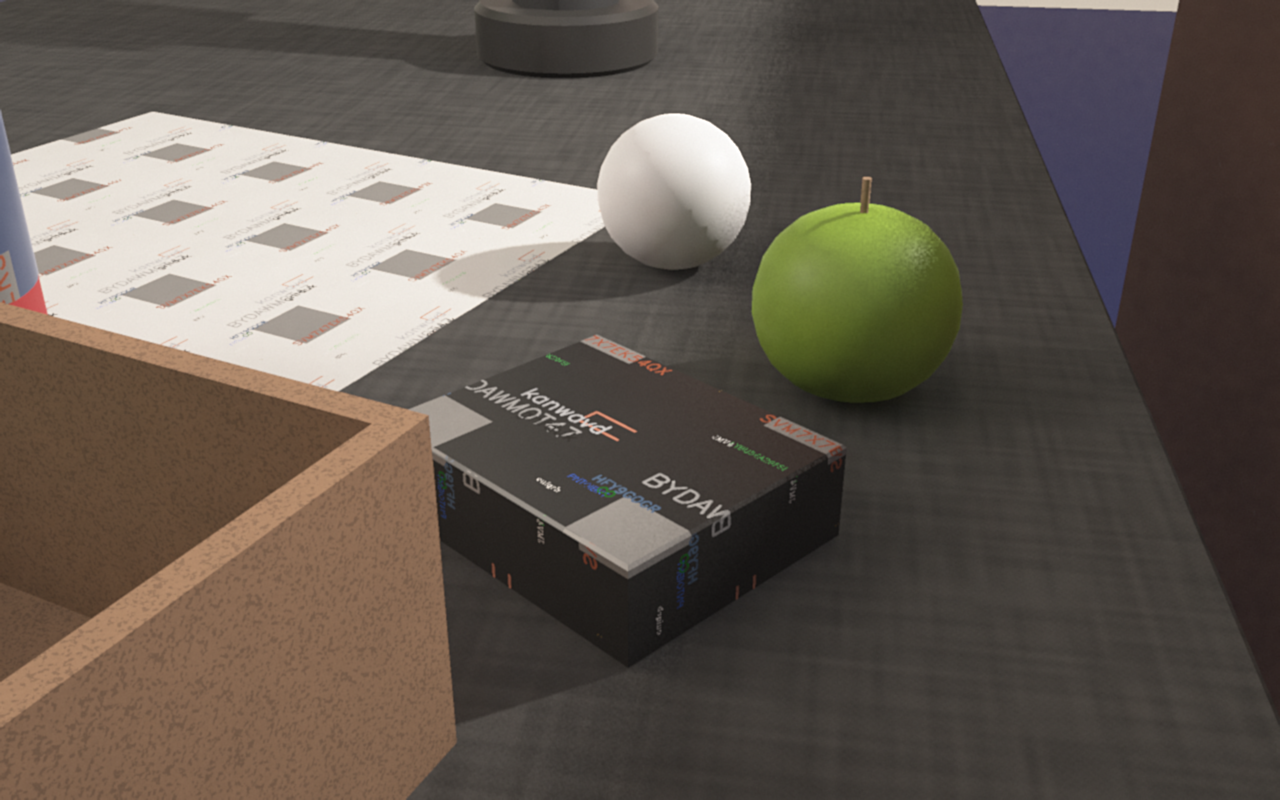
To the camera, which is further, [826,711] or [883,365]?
[883,365]

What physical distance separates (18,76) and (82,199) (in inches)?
9.90

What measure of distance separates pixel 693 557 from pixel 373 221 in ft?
0.971

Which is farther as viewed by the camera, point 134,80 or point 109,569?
point 134,80

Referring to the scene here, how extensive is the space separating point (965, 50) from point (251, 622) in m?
0.722

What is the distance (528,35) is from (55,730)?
0.623 meters

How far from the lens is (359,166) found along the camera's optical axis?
0.591 m

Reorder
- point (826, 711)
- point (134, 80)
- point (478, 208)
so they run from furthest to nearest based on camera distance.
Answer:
point (134, 80) > point (478, 208) > point (826, 711)

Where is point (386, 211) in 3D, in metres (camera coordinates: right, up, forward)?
(-0.107, 0.080, 0.536)

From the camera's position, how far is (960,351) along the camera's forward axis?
1.368 ft

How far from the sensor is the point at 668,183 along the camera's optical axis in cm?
44.3

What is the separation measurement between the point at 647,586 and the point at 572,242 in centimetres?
25.7

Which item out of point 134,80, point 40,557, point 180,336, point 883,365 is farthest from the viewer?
point 134,80

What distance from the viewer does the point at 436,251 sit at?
495mm

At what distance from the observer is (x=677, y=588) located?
0.278 metres

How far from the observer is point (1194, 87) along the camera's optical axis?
1280 millimetres

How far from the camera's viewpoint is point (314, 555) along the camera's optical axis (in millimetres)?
200

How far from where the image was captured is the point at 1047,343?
423 mm

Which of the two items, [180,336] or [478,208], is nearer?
[180,336]

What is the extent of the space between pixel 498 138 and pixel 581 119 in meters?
0.053

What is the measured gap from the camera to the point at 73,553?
27.8cm

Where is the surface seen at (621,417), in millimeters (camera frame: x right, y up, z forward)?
(-5, -4, 320)

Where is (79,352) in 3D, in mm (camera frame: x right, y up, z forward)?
(-109, 9, 247)
